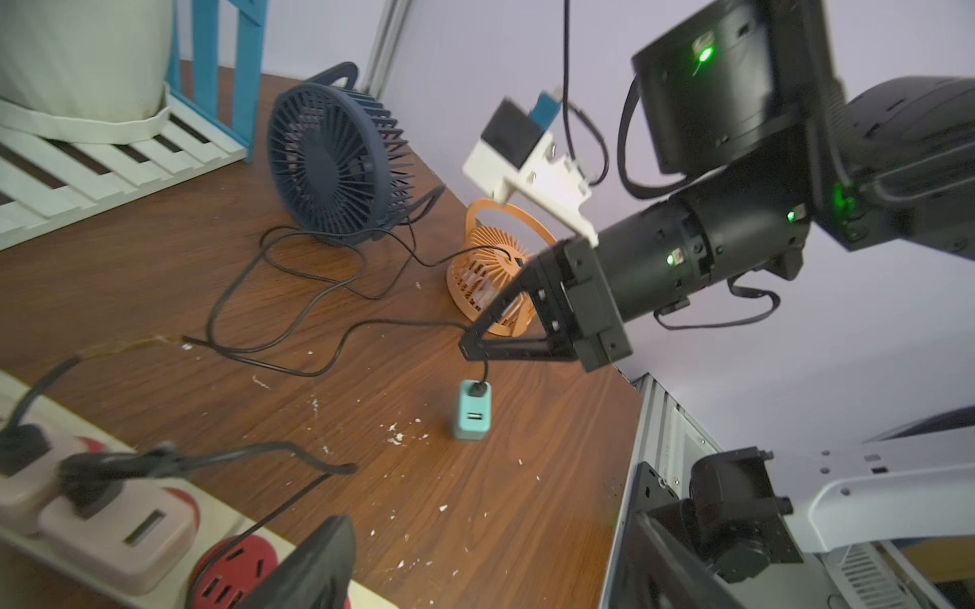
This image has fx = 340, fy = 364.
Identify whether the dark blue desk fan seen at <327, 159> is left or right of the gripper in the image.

left

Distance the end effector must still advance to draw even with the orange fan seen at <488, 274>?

approximately 0.321 metres

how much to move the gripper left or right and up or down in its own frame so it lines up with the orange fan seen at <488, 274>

right 0.001 metres, down 0.040 metres

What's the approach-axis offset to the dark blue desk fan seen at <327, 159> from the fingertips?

approximately 0.288 metres

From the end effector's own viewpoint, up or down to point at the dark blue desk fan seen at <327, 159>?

up

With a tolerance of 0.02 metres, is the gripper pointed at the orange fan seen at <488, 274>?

nope

